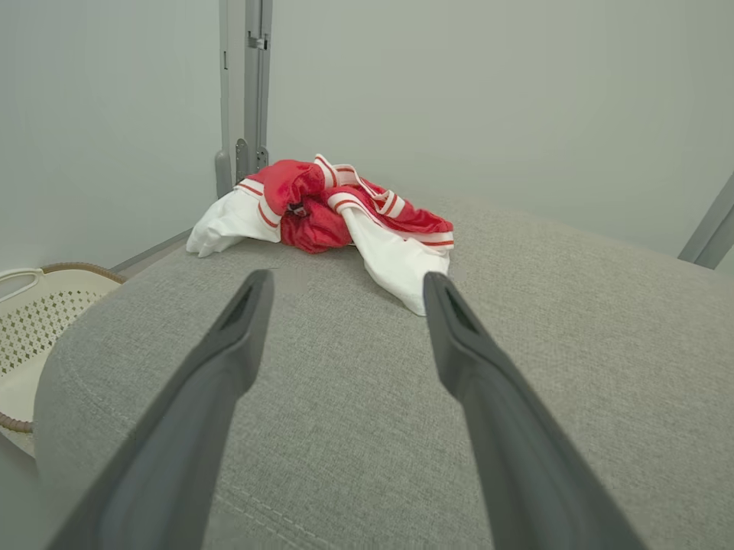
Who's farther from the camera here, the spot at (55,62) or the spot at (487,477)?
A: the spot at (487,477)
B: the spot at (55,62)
B
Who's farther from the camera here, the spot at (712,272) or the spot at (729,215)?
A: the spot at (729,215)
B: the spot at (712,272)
A
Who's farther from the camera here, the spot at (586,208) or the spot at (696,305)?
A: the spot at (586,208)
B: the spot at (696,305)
A
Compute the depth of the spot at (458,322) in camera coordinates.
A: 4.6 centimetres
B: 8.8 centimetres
B
